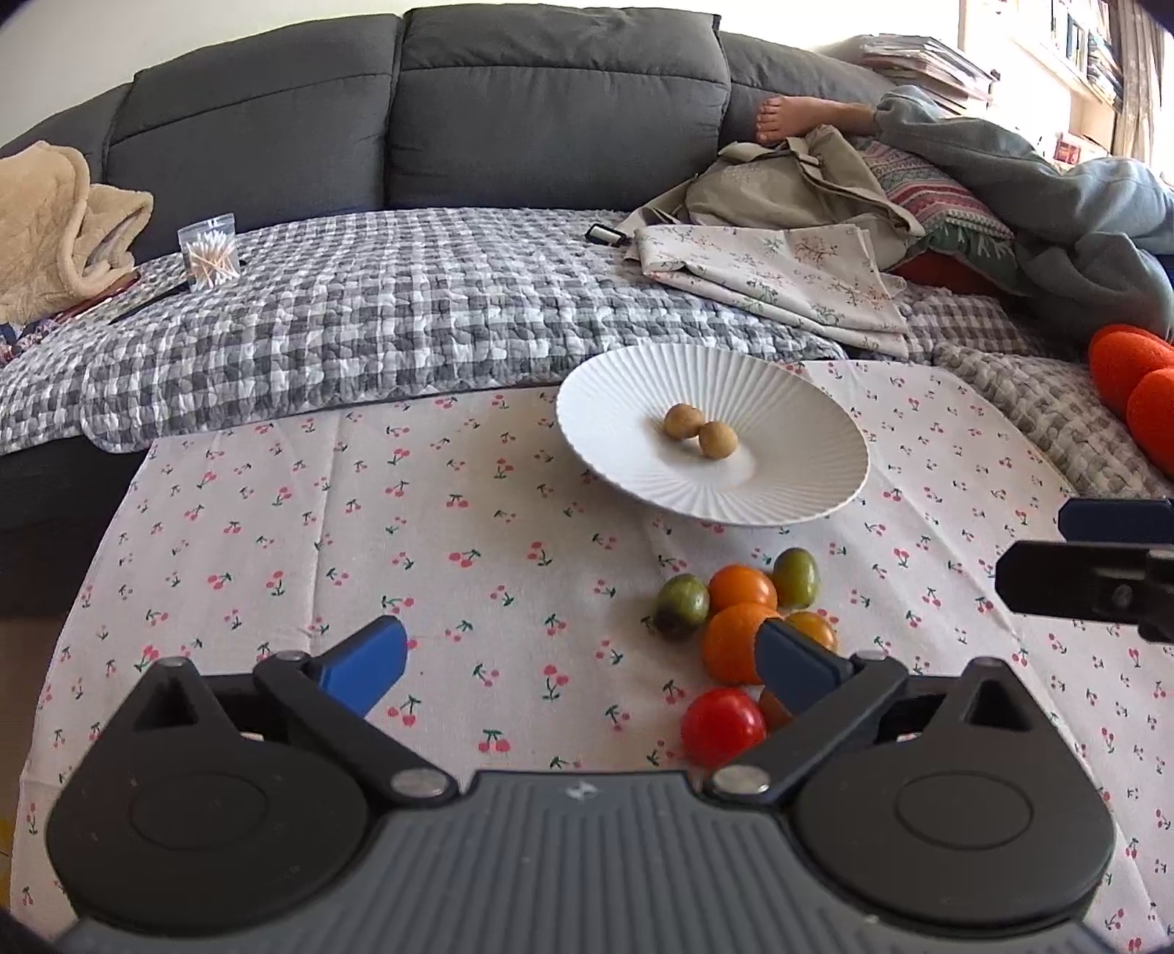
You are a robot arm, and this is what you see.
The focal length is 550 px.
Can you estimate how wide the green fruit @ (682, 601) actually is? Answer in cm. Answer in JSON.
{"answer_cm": 2.7}
